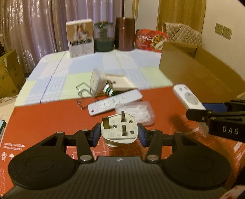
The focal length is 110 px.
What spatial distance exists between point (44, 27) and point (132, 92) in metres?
1.456

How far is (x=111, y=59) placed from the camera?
1.673ft

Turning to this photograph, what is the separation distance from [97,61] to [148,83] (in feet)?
0.833

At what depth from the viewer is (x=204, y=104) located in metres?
0.169

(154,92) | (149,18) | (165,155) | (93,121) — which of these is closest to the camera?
(165,155)

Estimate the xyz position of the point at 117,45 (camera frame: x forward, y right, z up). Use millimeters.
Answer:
(595, -16, 290)

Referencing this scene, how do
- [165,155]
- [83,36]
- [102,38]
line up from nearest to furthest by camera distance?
[165,155]
[83,36]
[102,38]

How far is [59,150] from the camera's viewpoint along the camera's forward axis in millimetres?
63

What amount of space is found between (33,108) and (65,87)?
13.1 cm

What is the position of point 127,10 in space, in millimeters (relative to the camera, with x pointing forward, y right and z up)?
(1009, 80, 966)

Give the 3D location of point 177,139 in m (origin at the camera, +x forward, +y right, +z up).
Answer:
(0.080, 0.045, -0.033)

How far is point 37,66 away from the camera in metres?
0.475

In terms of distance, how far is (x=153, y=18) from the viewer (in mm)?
641

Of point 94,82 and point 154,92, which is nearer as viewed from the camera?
point 94,82

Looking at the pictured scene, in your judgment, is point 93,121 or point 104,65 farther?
point 104,65

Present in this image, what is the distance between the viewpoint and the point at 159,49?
0.602 m

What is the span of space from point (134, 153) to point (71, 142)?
0.156 metres

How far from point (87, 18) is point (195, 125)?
1453 millimetres

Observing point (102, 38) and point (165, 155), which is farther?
point (102, 38)

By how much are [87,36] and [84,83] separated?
0.915ft

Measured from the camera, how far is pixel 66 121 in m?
0.259

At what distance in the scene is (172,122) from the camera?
0.265 m

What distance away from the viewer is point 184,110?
294 millimetres
